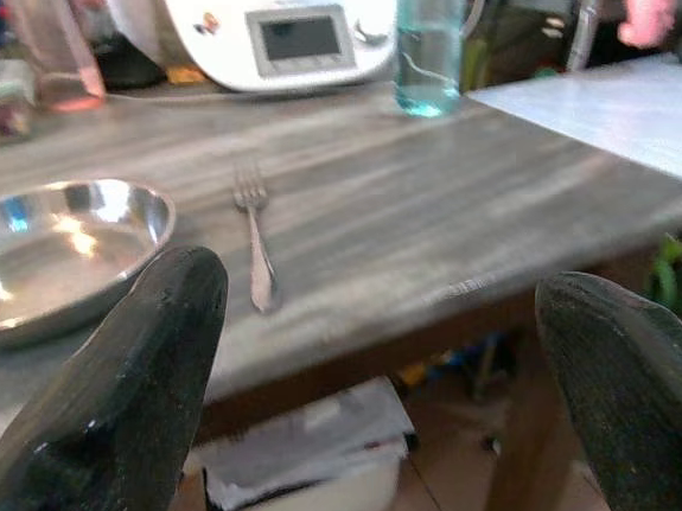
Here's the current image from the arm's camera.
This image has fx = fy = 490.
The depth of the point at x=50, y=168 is 18.2 in.
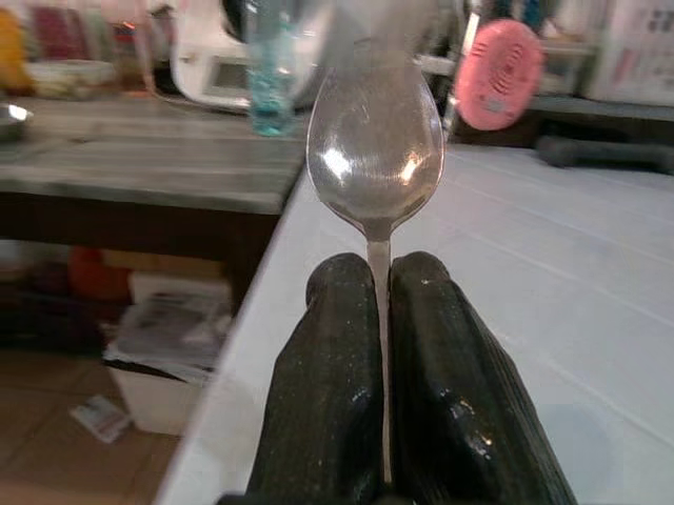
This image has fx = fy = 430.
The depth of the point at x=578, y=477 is 6.5 in.
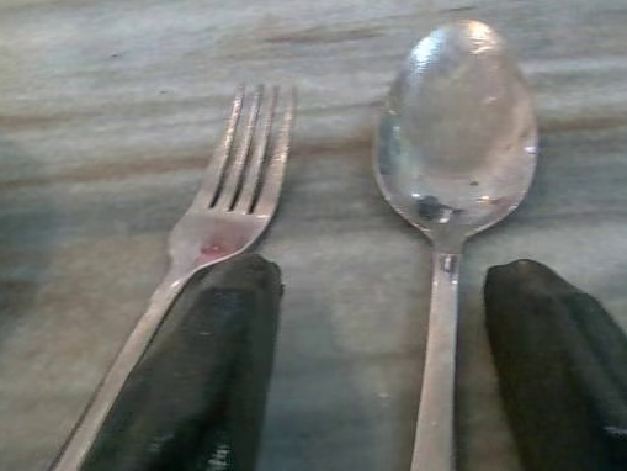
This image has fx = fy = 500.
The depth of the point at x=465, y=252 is 4.3 in.
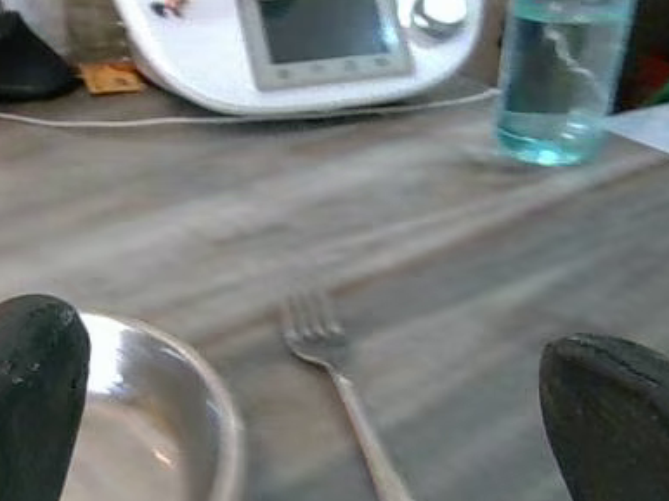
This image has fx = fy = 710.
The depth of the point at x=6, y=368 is 2.9 in.
